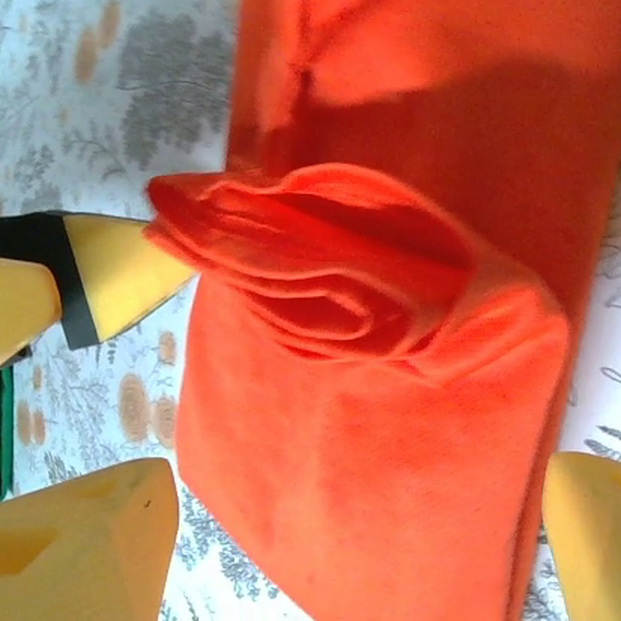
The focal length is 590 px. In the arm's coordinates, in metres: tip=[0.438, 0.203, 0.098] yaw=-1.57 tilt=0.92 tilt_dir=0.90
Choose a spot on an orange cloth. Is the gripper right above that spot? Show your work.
Orange cloth: at (441, 50)
Going straight down, the gripper lands at: (557, 421)
Gap right in the image ≈ -0.028 m
Gap up in the image ≈ 0.099 m
Image right, in the arm's axes = (cos(yaw), sin(yaw)) = (cos(-1.57), sin(-1.57)) = (0.001, -1.000)
Image up, in the arm's axes = (-sin(yaw), cos(yaw)) = (1.000, 0.001)
Move = gap right * image right + gap up * image up = -0.028 * (0.001, -1.000) + 0.099 * (1.000, 0.001) = (0.099, 0.028) m
Target = tip + move = (0.438, 0.203) + (0.099, 0.028) = (0.537, 0.231) m
Distance to move = sqrt(0.099^2 + 0.028^2) = 0.103 m
Lined up (within 0.02 m)? 0.103 >= 0.02, so no
